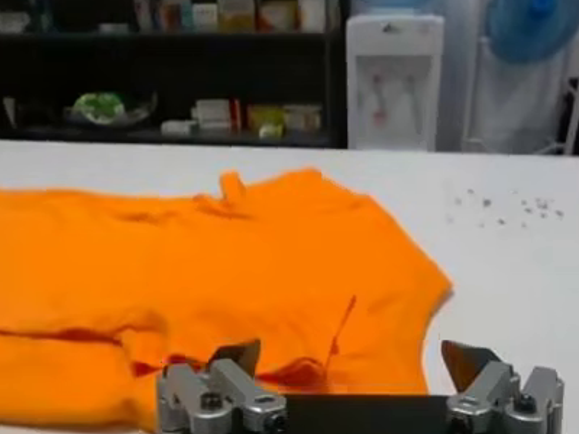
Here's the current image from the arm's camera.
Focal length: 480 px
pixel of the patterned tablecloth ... Not in view
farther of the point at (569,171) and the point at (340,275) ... The point at (569,171)
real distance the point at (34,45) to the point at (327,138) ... 137.6 cm
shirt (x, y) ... (151,281)
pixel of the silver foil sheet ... No silver foil sheet in this image
